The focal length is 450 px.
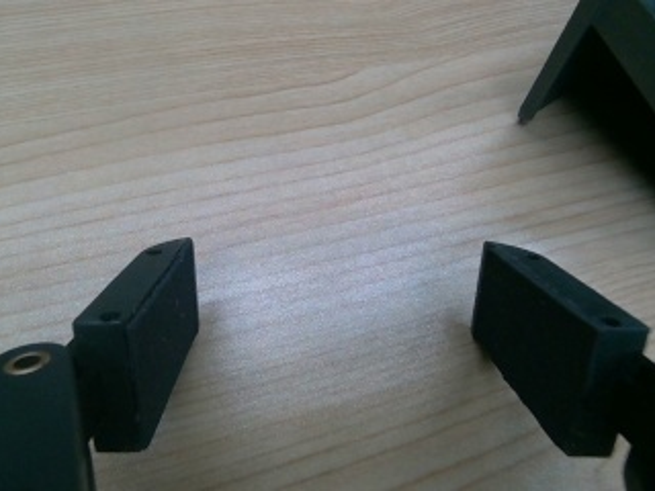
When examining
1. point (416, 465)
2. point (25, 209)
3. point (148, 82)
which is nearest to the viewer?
point (416, 465)

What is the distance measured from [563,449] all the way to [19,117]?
167 mm

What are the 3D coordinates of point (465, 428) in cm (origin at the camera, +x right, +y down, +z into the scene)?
(3.1, 4.1, 10.3)

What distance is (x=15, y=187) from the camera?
0.403 ft

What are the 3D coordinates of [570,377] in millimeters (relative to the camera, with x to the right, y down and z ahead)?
(36, 20, 68)

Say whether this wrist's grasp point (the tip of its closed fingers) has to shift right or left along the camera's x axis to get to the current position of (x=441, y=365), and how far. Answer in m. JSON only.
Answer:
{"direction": "right", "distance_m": 0.026}

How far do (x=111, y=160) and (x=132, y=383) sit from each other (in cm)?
8.9

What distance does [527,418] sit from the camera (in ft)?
0.343

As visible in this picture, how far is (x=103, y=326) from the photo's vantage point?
6.1cm

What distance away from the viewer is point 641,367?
0.210 ft

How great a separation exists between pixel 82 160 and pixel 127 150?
0.045 feet

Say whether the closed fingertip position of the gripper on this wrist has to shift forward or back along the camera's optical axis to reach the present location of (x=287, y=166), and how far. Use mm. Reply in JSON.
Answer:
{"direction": "forward", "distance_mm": 19}

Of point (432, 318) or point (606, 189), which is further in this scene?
point (606, 189)

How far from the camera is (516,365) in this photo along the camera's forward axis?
0.082 metres

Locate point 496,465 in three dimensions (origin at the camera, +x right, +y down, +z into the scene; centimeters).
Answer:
(3.7, 4.8, 9.9)

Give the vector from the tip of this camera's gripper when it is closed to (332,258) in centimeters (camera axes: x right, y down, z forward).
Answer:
(0.0, -0.4, 0.6)

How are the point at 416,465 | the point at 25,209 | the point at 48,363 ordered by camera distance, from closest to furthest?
the point at 48,363 < the point at 416,465 < the point at 25,209

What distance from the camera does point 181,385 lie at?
0.102 m

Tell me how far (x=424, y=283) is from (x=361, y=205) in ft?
0.093

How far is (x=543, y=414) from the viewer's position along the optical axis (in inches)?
2.95

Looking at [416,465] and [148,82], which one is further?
[148,82]

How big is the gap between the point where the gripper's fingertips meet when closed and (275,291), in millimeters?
15

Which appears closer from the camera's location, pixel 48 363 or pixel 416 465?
pixel 48 363

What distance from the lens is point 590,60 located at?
0.468 ft

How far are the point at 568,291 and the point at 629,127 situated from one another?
0.107 metres

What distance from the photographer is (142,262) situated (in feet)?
0.262

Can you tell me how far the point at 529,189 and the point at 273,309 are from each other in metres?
0.084
